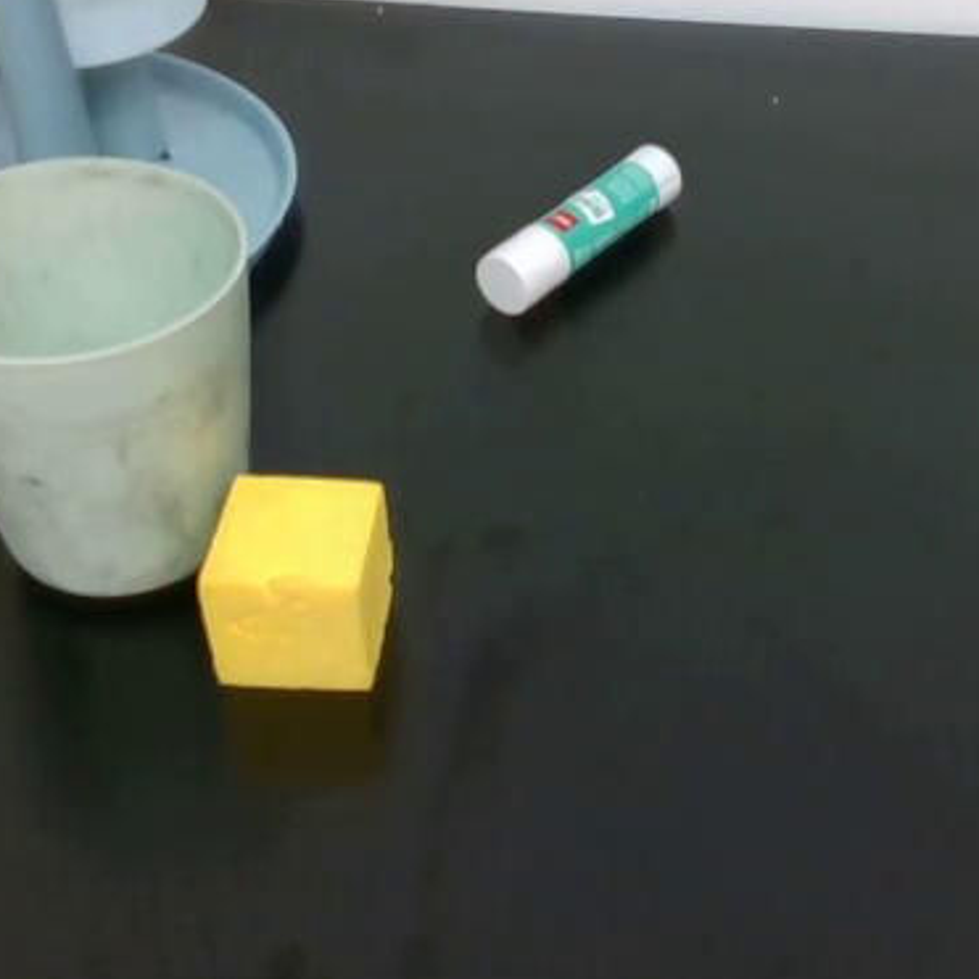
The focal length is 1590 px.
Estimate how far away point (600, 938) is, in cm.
33.5
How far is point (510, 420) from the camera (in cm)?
45.1
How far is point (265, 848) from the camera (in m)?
0.35
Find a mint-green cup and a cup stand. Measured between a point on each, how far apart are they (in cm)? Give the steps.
Mint-green cup: at (75, 365), depth ≈ 33.9 cm
Cup stand: at (209, 146), depth ≈ 53.9 cm
Gap in the image plane ≈ 8.3 cm
Depth gap = 53.9 − 33.9 = 20.0 cm
Distance = √(gap in the image plane² + depth gap²) = √(8.3² + 20.0²) = 21.7 cm
